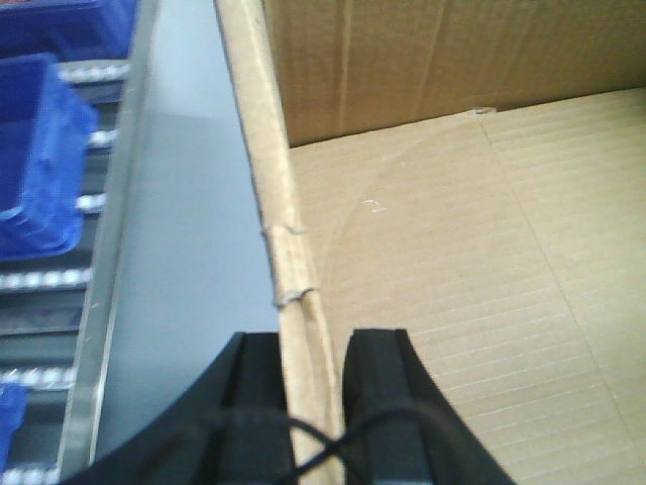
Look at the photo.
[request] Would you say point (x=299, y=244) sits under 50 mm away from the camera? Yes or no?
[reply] No.
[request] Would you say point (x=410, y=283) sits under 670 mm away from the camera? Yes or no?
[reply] Yes.
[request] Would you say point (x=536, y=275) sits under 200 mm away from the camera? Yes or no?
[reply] No.
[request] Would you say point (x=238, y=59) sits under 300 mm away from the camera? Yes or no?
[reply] Yes.
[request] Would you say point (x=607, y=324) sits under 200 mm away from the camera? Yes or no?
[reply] No.
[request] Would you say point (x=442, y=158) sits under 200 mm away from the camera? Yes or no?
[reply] No.
